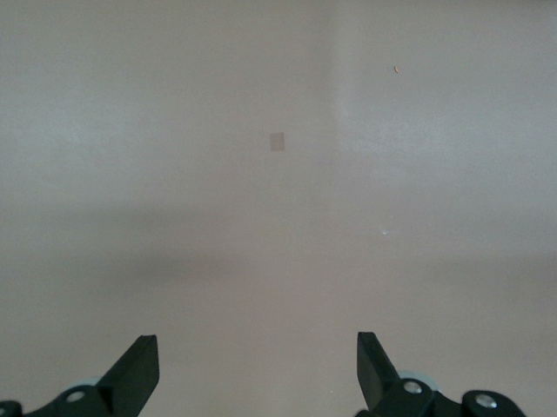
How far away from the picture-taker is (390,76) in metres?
0.549

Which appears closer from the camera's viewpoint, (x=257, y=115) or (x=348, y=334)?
(x=257, y=115)

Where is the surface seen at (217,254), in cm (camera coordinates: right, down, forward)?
(-11.2, 7.5, 59.1)

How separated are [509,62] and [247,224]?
1.674 ft

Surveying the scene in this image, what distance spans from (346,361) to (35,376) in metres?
0.577

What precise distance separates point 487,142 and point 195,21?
52.3 cm

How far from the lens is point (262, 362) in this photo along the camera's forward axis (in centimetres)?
62.4

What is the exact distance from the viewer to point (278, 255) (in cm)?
59.3

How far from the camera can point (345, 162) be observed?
57.0cm

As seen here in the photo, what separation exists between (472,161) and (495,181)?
0.056 m

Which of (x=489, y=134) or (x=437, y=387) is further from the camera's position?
(x=437, y=387)

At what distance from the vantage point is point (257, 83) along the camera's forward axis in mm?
547

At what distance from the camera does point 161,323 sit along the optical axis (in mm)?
608

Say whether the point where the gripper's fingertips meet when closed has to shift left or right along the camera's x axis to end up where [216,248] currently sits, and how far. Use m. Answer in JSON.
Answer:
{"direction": "left", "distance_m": 0.103}

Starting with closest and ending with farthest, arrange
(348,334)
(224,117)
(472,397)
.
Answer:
1. (472,397)
2. (224,117)
3. (348,334)

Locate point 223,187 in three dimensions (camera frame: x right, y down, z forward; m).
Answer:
(-0.098, -0.043, 0.573)

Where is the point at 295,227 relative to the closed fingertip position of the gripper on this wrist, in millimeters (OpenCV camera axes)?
(35, -36, 421)

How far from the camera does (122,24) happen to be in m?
0.530

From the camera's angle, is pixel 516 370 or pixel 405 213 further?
pixel 516 370

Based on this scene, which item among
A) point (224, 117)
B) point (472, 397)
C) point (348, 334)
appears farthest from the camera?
point (348, 334)

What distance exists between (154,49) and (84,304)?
0.456m

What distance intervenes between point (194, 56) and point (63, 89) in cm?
22.1

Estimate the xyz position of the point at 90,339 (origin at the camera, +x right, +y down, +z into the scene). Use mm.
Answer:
(-347, 232, 610)

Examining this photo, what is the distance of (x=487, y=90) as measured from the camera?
555mm

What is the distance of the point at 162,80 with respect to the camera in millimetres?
544

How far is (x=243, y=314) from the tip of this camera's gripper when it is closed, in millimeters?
465

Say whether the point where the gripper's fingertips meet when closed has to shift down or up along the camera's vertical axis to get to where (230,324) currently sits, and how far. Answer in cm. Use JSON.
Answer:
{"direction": "down", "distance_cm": 14.2}
